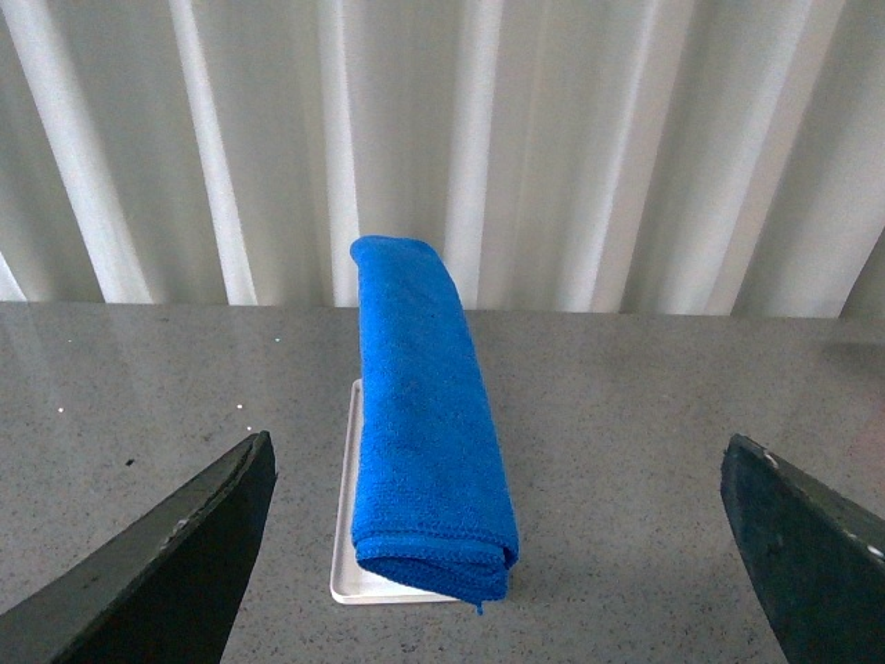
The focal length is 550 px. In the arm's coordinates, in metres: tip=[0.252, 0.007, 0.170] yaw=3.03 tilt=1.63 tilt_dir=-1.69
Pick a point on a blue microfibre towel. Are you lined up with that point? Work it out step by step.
Blue microfibre towel: at (434, 524)
Where the gripper would land if it went straight down: below the image
Gap right in the image ≈ -0.008 m
Gap up in the image ≈ 0.126 m
Image right, in the arm's axes = (cos(yaw), sin(yaw)) = (cos(3.03), sin(3.03)) = (-0.994, 0.111)
Image up, in the arm's axes = (-sin(yaw), cos(yaw)) = (-0.111, -0.994)
Move = gap right * image right + gap up * image up = -0.008 * (-0.994, 0.111) + 0.126 * (-0.111, -0.994) = (-0.006, -0.126) m
Target = tip + move = (0.252, 0.007) + (-0.006, -0.126) = (0.246, -0.119) m
Length of the move = sqrt((-0.006)^2 + (-0.126)^2) = 0.126 m
Lined up (within 0.02 m)? 0.126 >= 0.02, so no
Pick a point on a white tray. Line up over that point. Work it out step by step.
White tray: at (354, 587)
Where the gripper would land if it went straight down: below the image
Gap right in the image ≈ -0.060 m
Gap up in the image ≈ 0.180 m
Image right, in the arm's axes = (cos(yaw), sin(yaw)) = (cos(3.03), sin(3.03)) = (-0.994, 0.111)
Image up, in the arm's axes = (-sin(yaw), cos(yaw)) = (-0.111, -0.994)
Move = gap right * image right + gap up * image up = -0.060 * (-0.994, 0.111) + 0.180 * (-0.111, -0.994) = (0.040, -0.186) m
Target = tip + move = (0.252, 0.007) + (0.040, -0.186) = (0.292, -0.179) m
Length of the move = sqrt(0.040^2 + (-0.186)^2) = 0.190 m
Lined up to begin with (within 0.02 m)? 0.190 >= 0.02, so no
